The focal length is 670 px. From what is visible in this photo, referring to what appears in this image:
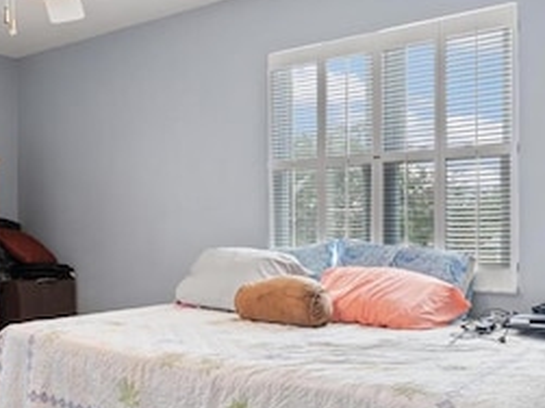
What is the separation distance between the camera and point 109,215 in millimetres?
4798

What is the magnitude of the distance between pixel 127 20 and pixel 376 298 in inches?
106

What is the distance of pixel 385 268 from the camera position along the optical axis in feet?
10.8

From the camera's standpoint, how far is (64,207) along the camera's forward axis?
200 inches

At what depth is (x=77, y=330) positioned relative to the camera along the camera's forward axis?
271cm

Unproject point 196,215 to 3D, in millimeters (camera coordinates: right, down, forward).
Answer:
(-501, 81, 4313)

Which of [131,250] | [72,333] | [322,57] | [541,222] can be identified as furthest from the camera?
[131,250]

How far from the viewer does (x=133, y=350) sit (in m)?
2.43

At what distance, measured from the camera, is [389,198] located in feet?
11.7

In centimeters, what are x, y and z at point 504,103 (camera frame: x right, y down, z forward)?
(105, -46, 326)

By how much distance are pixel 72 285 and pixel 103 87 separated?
149cm

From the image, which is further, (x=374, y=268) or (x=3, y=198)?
(x=3, y=198)

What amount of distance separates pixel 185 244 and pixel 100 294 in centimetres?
93

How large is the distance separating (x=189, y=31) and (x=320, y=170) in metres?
1.35

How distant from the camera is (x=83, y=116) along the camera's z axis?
4961 millimetres

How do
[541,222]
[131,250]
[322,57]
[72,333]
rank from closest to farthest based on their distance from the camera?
[72,333]
[541,222]
[322,57]
[131,250]

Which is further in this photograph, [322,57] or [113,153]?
[113,153]

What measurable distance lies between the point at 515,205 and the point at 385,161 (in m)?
0.68

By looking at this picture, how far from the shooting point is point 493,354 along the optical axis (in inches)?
91.4

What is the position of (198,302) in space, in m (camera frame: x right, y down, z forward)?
(-0.41, 0.54, 3.60)

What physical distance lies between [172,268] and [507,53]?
2.36 meters

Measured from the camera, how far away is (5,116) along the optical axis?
5.34 meters

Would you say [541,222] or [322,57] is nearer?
[541,222]
